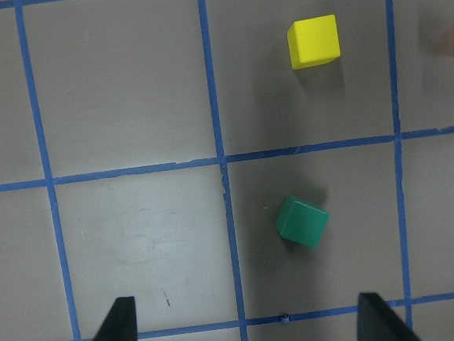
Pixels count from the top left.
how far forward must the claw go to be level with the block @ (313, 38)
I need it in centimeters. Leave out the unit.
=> 29.4
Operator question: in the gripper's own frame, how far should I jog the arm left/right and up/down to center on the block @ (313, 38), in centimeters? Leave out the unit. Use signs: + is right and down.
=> 10.1, -18.5
